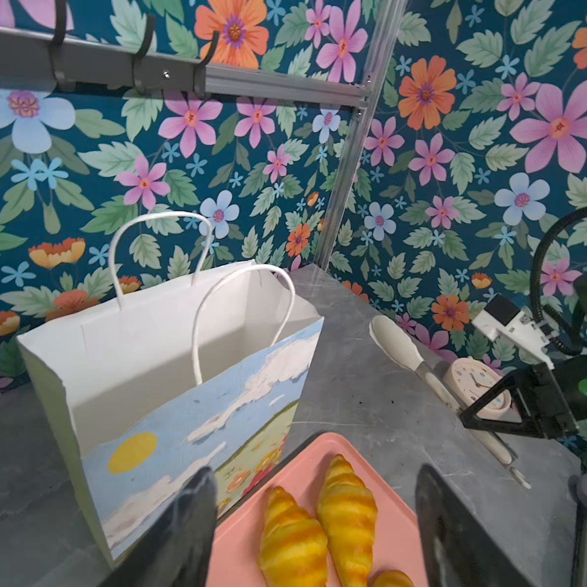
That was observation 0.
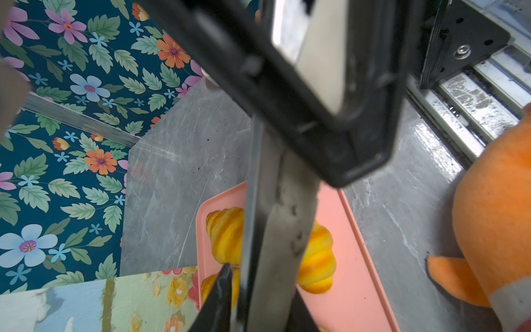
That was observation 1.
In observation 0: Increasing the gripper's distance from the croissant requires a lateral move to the right.
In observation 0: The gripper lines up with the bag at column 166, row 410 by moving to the left.
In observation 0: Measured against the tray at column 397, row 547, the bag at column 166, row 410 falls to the left in the image.
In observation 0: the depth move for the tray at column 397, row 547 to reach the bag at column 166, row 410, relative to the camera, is closer
